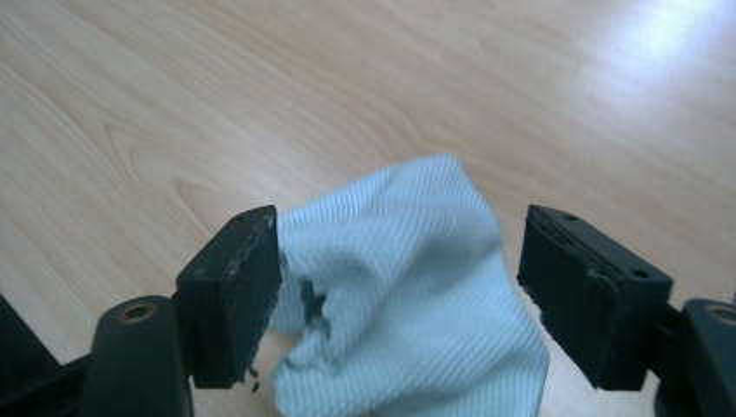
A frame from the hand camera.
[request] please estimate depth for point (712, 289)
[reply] About 20.5cm.
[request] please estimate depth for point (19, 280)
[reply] About 19.9cm.
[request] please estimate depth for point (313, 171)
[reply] About 23.5cm.
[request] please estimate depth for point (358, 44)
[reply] About 29.3cm.
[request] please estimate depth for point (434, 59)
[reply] About 28.7cm.
